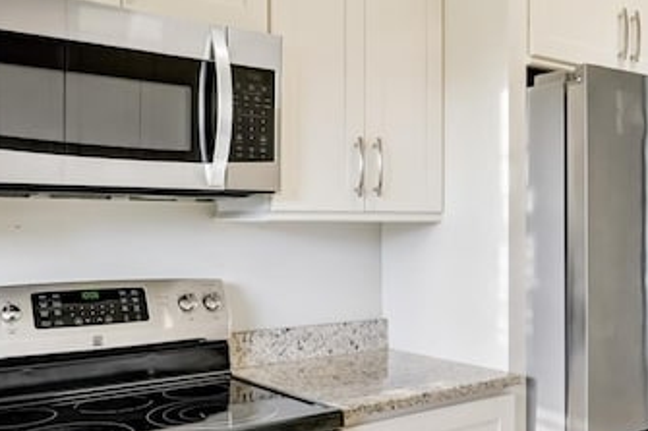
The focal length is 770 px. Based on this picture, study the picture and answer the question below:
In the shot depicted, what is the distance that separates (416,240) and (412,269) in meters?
0.10

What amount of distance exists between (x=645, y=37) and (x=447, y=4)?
72cm

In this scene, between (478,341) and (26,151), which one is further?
(478,341)

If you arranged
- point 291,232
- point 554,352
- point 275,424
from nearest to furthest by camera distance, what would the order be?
point 275,424 → point 554,352 → point 291,232

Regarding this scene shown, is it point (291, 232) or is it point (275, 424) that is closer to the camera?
point (275, 424)

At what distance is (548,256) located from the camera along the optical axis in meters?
2.13

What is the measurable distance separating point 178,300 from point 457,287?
0.82 metres

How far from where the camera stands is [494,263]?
7.30 ft

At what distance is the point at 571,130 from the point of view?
2.08 metres

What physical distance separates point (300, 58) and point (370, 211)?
47 centimetres

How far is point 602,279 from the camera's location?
2052 millimetres

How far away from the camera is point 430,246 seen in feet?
8.09

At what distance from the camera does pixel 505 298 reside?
7.16 ft

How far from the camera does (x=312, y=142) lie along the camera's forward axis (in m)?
2.19

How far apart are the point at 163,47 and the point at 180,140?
22cm

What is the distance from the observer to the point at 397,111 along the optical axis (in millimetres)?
2333

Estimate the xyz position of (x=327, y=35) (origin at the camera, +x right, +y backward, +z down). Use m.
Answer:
(0.02, -2.21, -0.51)

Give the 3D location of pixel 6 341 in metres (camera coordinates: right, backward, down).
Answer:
(-0.75, -1.98, 0.30)

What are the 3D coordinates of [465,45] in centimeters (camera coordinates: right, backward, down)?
(44, -235, -52)

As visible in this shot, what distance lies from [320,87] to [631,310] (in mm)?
1090

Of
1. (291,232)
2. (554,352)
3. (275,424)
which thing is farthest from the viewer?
(291,232)

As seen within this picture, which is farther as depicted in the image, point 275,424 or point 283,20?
point 283,20

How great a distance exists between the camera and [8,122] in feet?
5.76
